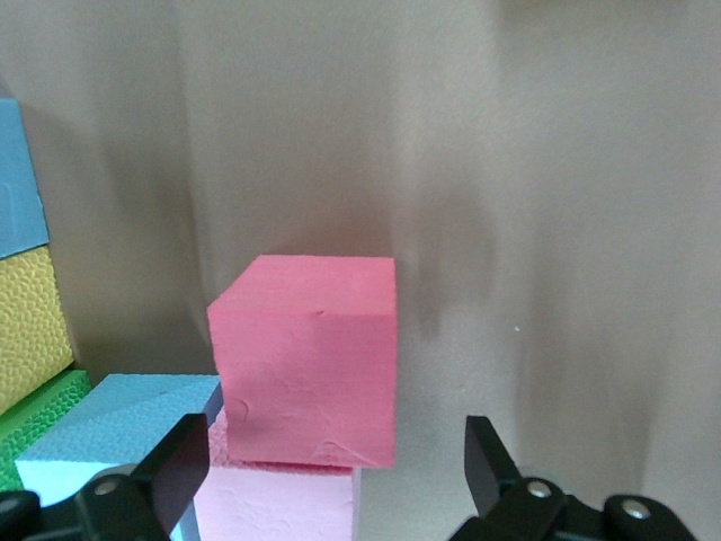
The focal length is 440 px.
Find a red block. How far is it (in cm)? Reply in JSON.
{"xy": [304, 355], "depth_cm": 13.4}
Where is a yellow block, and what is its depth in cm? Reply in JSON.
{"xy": [28, 327], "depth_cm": 18.8}
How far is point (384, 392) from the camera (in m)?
0.136
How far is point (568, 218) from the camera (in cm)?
17.7
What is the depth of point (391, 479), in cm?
22.8
